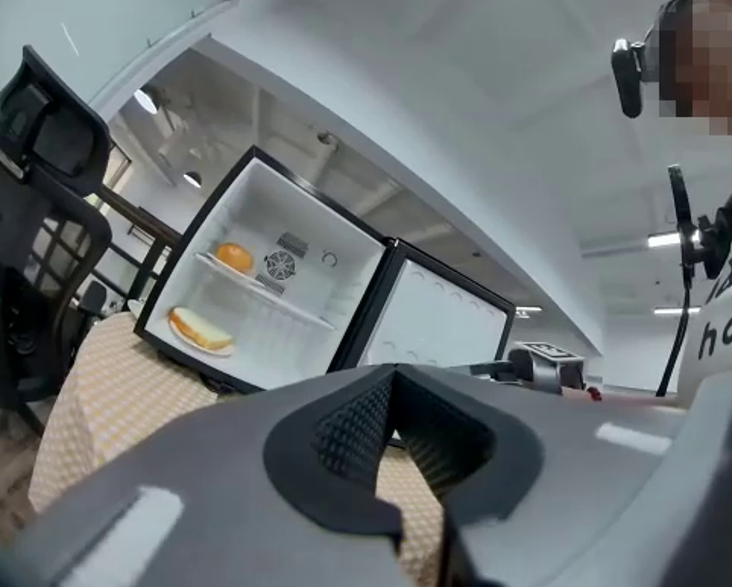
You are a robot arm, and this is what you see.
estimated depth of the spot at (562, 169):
2.050 m
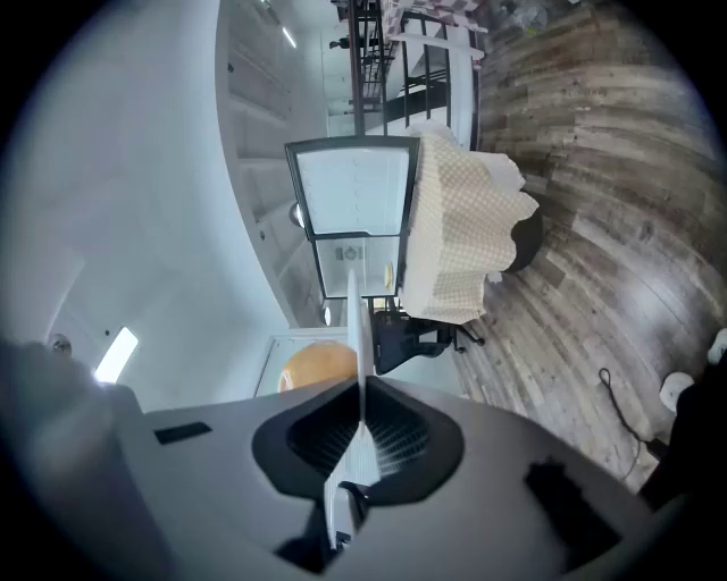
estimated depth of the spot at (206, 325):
2.366 m
